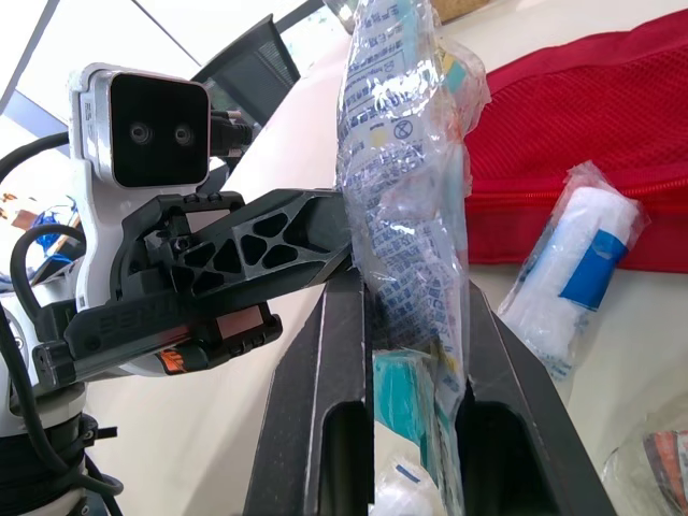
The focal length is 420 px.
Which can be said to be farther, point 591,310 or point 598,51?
point 598,51

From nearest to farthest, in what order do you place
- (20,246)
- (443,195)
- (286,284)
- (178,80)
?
(443,195)
(286,284)
(178,80)
(20,246)

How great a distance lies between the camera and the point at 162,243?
14.1cm

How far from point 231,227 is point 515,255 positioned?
168mm

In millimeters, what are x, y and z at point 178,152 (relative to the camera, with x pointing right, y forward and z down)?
(-67, 168, -42)

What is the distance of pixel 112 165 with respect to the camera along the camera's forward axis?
15.1 centimetres

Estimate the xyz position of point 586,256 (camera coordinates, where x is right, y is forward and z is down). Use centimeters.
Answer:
(11.0, 19.0, 0.0)

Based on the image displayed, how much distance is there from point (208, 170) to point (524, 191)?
17.1 cm

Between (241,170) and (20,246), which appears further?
(241,170)

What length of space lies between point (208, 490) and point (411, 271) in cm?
30.3

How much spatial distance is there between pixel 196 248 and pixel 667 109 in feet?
0.784

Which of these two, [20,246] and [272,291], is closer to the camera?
[272,291]

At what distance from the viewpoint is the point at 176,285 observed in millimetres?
135

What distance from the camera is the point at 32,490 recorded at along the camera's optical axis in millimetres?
207

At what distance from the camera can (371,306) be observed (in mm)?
80

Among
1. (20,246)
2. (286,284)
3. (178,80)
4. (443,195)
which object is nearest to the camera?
(443,195)

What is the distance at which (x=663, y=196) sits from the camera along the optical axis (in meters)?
0.193

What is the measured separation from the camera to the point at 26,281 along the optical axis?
0.201 m

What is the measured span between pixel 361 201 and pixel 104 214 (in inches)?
4.77

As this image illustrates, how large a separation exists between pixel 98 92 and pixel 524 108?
0.247 m

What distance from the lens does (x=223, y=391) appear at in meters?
0.352

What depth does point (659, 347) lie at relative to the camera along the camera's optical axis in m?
0.174

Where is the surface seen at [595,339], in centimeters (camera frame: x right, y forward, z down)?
(11.5, 19.3, 3.8)
